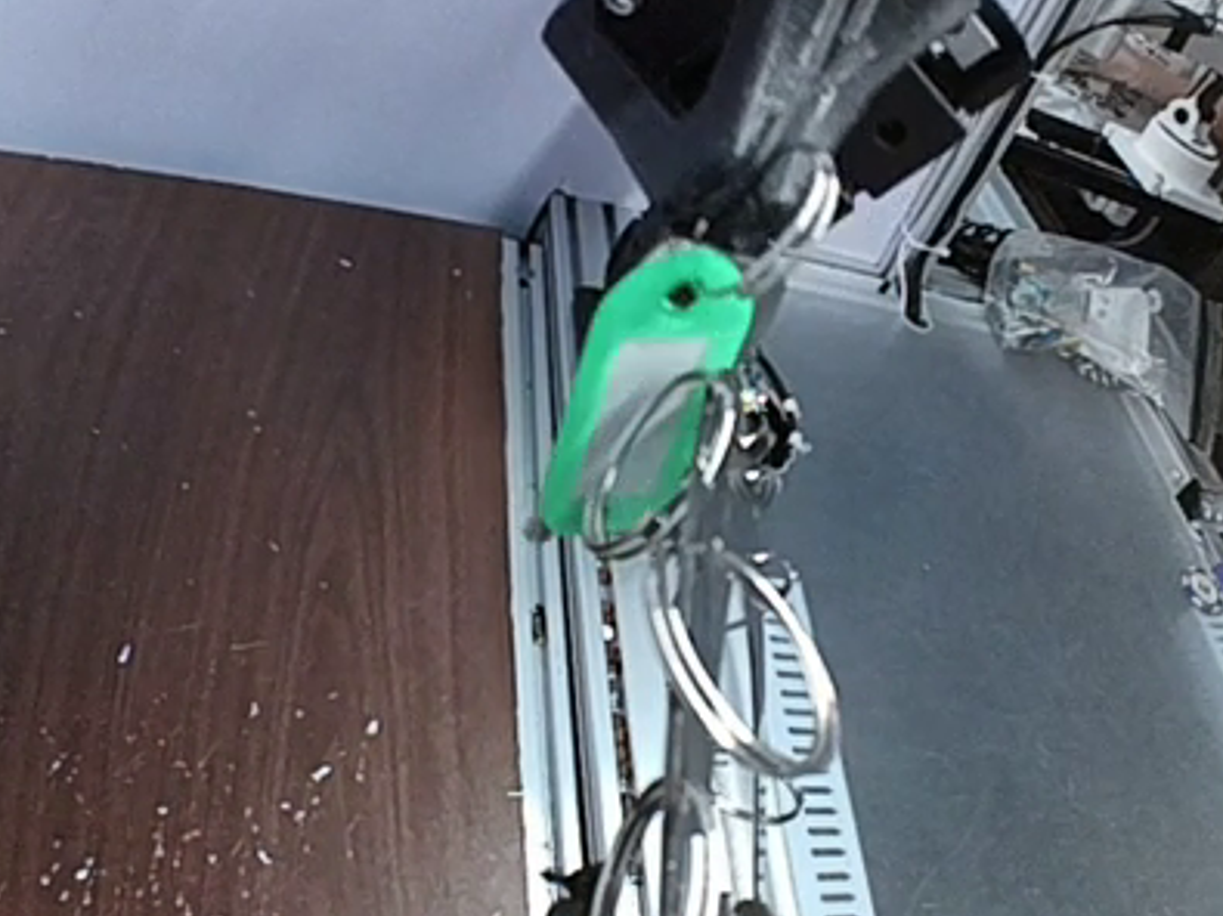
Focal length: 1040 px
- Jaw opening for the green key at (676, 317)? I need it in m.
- ~0.016 metres
